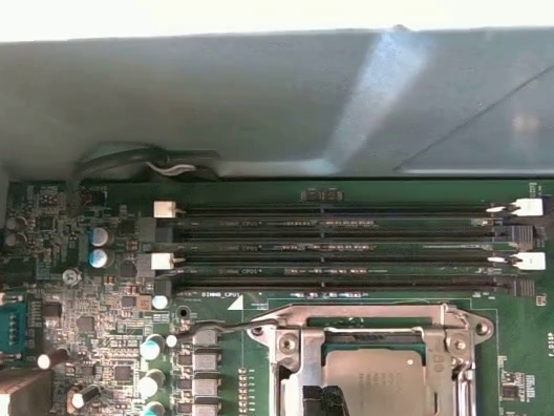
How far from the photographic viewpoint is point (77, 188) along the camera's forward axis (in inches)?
5.95

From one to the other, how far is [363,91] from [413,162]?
66mm

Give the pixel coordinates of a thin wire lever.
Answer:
(236, 328)

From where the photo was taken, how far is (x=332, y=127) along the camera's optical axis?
0.118m

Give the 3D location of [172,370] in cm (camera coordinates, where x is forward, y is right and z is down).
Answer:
(17.6, -4.5, 6.9)

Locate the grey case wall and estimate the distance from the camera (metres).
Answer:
(249,94), 0.093 metres

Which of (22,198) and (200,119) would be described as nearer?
(200,119)

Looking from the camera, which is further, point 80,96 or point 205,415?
point 205,415

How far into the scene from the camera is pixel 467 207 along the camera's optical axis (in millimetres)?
176

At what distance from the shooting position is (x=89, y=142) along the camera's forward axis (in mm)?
130

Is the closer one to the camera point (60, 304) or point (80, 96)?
point (80, 96)

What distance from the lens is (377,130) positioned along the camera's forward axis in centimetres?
10.9

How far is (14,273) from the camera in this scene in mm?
166

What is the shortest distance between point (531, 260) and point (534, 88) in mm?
101

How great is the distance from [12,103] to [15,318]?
121 millimetres

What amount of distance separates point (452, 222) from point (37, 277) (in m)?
0.180

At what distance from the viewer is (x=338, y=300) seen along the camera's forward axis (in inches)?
6.89

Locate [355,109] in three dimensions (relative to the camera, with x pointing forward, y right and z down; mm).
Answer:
(101, 19, -23)

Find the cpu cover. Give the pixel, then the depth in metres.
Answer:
[378,382], 0.166 metres

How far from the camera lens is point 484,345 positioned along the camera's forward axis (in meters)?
0.174
